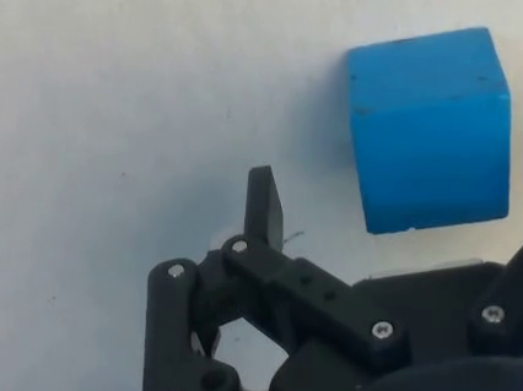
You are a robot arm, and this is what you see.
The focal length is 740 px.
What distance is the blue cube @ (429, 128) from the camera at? 9.3 in
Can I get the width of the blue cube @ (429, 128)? 2.0 in
